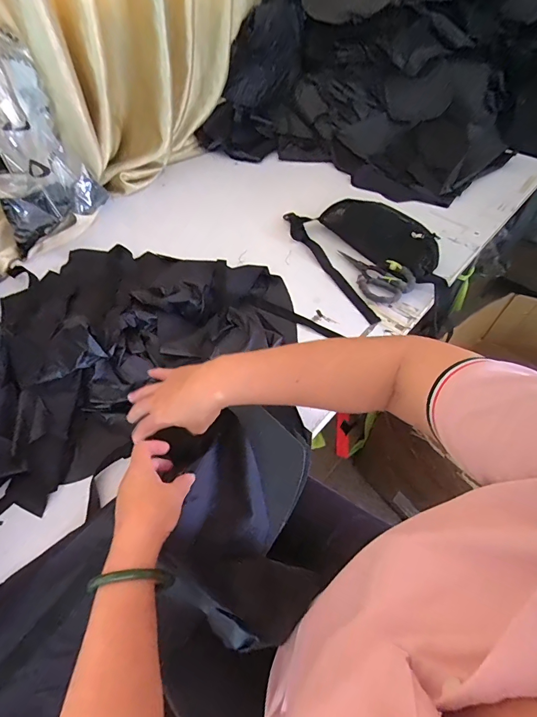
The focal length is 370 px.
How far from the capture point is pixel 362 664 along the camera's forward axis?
25.3 centimetres

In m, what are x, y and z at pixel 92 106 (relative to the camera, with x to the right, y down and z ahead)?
(-0.387, -0.555, 0.822)

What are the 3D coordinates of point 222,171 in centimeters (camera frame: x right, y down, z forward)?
(-13.0, -52.4, 104.6)

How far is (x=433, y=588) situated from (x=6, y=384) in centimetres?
61.6

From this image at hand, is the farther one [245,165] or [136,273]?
[245,165]

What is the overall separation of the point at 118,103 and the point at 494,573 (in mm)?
1122

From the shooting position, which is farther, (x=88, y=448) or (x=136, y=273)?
(x=136, y=273)

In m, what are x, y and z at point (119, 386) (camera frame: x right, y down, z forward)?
(-0.231, 0.044, 0.580)

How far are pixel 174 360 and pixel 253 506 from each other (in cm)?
26.0

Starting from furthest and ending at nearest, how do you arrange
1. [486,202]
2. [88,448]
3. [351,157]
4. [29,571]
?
[351,157] → [486,202] → [88,448] → [29,571]

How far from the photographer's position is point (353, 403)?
38.9cm

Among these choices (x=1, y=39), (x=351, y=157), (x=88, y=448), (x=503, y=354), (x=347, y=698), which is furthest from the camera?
(x=503, y=354)

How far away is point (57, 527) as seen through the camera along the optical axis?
49.7cm

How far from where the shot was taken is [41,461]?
0.522 metres

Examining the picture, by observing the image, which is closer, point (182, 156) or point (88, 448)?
point (88, 448)

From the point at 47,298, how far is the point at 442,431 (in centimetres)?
73.2

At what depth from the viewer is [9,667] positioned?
0.414 meters

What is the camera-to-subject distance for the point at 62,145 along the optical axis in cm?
81.7

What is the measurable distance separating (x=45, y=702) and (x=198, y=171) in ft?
3.604

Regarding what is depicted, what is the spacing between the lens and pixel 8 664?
41.5 cm

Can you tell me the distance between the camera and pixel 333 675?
0.270 metres

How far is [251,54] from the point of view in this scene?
1.027 m

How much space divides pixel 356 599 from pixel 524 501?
0.546ft
